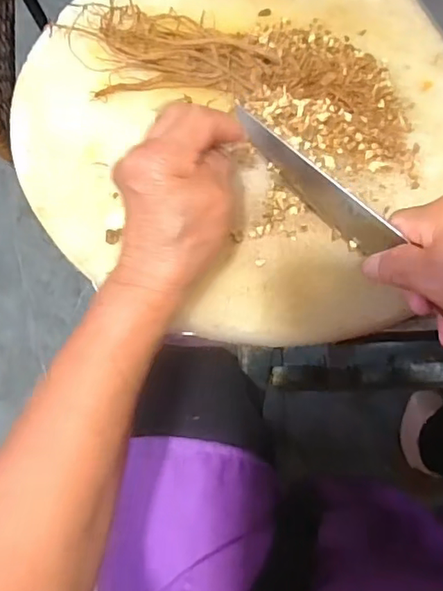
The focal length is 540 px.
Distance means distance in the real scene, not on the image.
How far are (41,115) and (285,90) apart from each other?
192 mm

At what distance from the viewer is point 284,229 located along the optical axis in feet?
1.191

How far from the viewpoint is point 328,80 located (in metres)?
0.395

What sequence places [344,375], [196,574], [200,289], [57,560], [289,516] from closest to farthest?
1. [57,560]
2. [200,289]
3. [196,574]
4. [289,516]
5. [344,375]

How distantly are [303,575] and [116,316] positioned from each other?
249 millimetres

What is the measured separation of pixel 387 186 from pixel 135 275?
20.0 centimetres

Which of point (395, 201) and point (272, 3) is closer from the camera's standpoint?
point (395, 201)

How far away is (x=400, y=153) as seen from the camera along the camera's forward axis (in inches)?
15.07

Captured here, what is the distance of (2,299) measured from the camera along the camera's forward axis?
39.04 inches

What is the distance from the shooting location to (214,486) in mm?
425

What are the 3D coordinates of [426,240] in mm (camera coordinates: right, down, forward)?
(111, -30, 286)

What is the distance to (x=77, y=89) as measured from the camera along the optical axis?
420 millimetres

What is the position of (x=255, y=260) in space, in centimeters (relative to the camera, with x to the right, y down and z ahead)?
(2.3, -2.4, 35.6)

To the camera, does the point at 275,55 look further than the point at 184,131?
Yes

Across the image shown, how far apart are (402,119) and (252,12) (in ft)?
0.550

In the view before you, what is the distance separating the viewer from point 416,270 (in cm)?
28.8

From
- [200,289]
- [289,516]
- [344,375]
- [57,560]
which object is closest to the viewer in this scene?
[57,560]

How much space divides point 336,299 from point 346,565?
0.224 meters

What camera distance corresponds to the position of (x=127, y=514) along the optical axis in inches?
16.86

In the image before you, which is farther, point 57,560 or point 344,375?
point 344,375

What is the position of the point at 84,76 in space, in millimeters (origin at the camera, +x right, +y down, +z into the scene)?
(-111, -178, 422)

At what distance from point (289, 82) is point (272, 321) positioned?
19.1cm

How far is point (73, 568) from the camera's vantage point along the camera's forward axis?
0.270 metres
